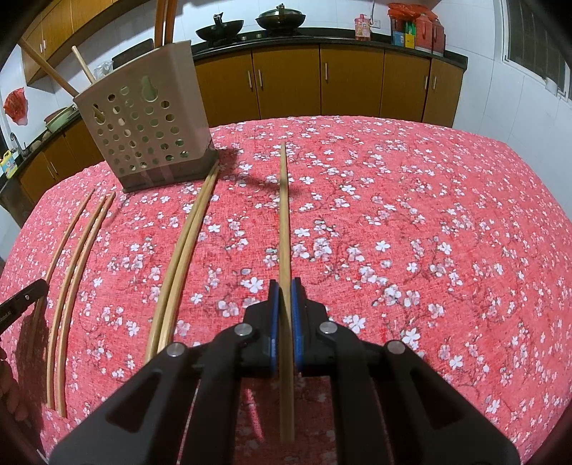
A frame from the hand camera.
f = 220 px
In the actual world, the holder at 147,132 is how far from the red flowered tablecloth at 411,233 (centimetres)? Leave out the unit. 25.6
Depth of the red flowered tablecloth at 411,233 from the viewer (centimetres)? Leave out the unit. 15.2
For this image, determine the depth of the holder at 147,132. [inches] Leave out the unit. 6.6
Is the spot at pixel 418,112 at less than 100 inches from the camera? Yes
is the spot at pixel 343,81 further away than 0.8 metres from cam Yes
